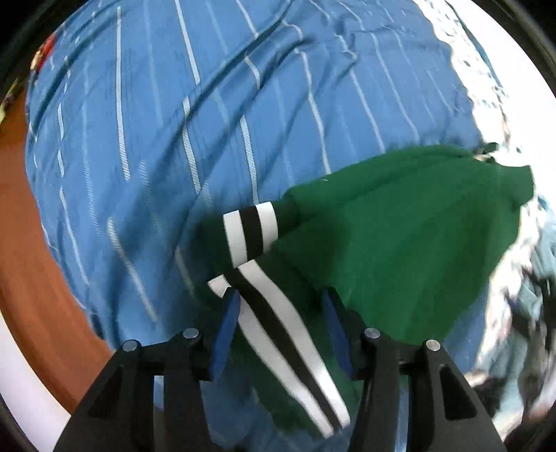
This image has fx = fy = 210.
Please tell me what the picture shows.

It shows a dark green piece of clothing with black and white striped bands on a blue cloth with white stripes, with black gripper fingers in the foreground.

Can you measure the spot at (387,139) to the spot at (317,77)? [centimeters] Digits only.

9.2

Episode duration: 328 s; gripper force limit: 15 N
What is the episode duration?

The episode duration is 328 s.

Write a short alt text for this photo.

A black gripper reaches over a dark green garment lying on blue striped fabric.

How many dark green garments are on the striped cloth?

There is one dark green garment.

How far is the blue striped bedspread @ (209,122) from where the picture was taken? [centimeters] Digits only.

12.9

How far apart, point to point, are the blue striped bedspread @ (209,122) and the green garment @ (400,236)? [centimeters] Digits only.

16.2

